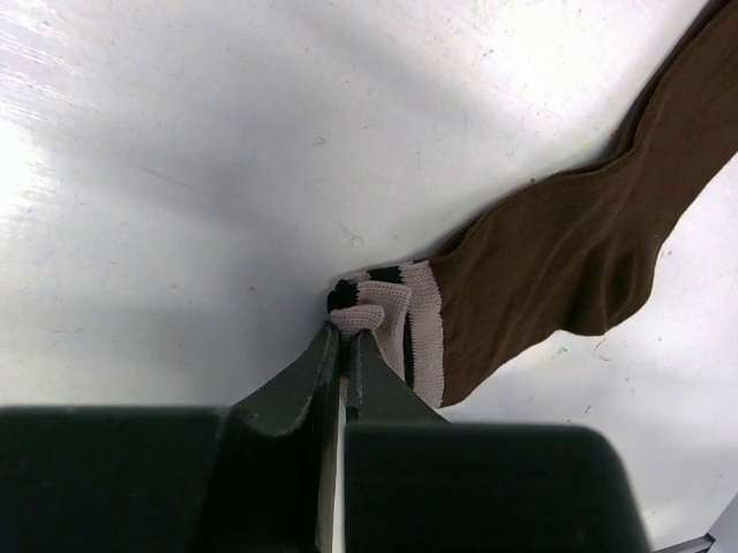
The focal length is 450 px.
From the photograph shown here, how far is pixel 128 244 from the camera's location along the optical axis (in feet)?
0.38

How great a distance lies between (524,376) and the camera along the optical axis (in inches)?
8.92

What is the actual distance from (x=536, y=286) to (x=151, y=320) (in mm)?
148

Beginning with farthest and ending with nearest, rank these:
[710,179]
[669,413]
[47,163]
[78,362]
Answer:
[669,413], [710,179], [78,362], [47,163]

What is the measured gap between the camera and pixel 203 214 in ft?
0.40

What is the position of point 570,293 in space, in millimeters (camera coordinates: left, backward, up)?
(-92, -205, -6)

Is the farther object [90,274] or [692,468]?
[692,468]

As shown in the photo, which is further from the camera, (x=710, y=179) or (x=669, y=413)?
(x=669, y=413)

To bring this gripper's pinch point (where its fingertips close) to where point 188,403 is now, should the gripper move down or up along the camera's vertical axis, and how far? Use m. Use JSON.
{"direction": "down", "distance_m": 0.022}

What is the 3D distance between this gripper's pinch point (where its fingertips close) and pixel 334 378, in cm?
5.3

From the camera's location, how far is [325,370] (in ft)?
0.33

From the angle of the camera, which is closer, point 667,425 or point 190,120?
point 190,120

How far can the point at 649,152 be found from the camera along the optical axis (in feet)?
0.62

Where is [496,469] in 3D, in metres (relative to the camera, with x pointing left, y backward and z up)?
(-0.009, -0.032, -0.013)

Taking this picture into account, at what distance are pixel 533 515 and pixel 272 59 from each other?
0.12 metres

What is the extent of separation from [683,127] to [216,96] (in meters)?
0.20

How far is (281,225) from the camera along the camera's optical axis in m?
0.13

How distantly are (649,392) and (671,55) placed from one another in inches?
8.75

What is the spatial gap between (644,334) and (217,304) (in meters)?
0.25

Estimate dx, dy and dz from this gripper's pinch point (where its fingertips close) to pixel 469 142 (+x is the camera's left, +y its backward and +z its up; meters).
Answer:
(-0.040, -0.002, 0.064)

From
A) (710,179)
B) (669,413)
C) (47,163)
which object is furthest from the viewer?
(669,413)

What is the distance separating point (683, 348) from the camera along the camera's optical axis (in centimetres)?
30.0

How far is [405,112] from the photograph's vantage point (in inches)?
5.35

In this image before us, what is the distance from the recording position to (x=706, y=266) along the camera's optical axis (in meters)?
0.27

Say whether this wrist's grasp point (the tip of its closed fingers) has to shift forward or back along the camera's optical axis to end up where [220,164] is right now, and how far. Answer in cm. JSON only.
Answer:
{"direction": "back", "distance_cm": 3.1}

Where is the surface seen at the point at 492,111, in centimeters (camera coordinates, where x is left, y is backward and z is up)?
(-4.2, -15.0, 5.6)

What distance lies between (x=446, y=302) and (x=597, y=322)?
9.0 cm
